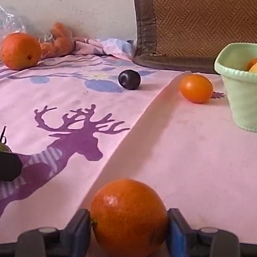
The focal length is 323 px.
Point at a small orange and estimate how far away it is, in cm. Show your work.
Pixel: (129, 224)
Edge pixels: (92, 228), (167, 211)
Apparent size = sqrt((167 - 92)^2 + (228 - 211)^2) = 77 px
Physical size: about 3.0 cm
Distance = focal length * physical size / apparent size = 323 * 3.0 / 77 = 12.6 cm
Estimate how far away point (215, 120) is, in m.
0.28
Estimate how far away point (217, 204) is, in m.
0.18
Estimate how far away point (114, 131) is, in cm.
27.2
